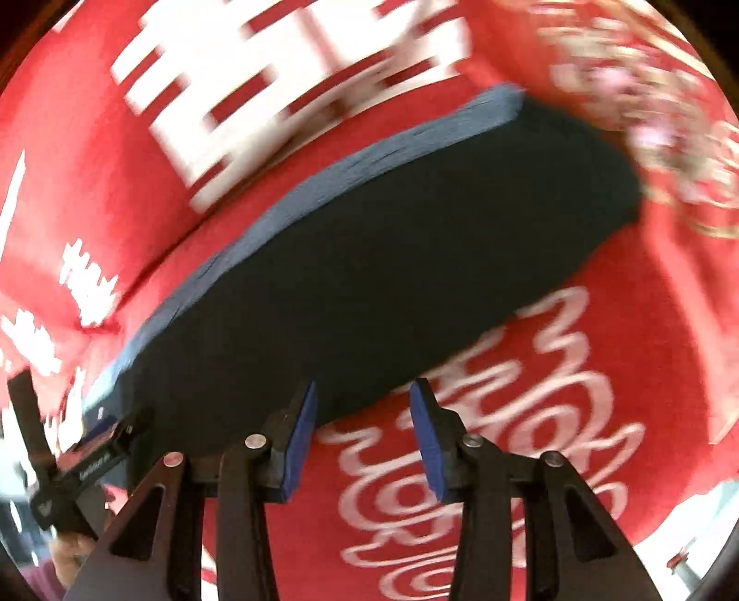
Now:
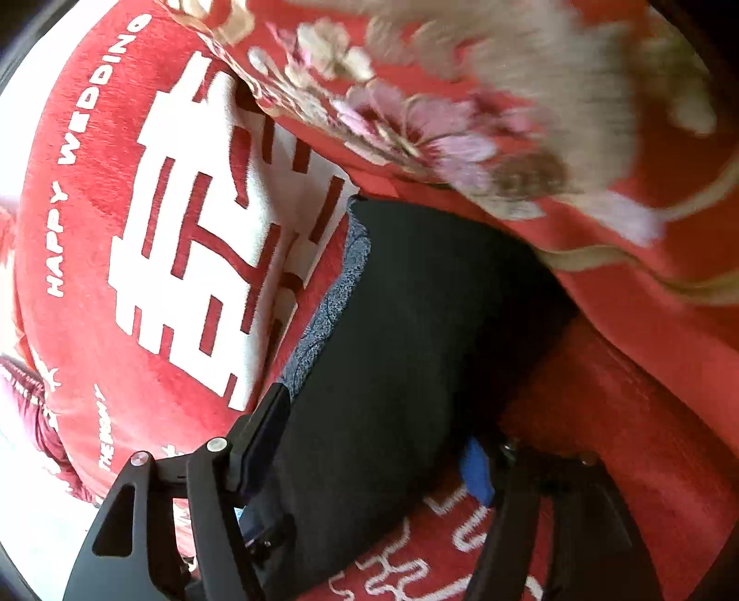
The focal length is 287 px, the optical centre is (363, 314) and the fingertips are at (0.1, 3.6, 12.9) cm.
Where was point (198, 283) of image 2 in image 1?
[262, 50]
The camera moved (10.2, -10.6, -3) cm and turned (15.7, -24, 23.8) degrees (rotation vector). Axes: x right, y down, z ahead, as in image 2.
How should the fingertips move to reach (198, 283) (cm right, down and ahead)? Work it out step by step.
Same point in image 1: (262, 50)
Lens distortion: too large to triangulate
Depth ~ 28.4 cm
Right of the camera ~ -18.6 cm
Down from the camera ~ -3.5 cm
From the fingertips = (right, down, depth) - fingertips = (-18.6, -3.5, 28.4) - (0.1, 3.6, 12.9) = (-18.7, -7.1, 15.5) cm
Between the fingers? no
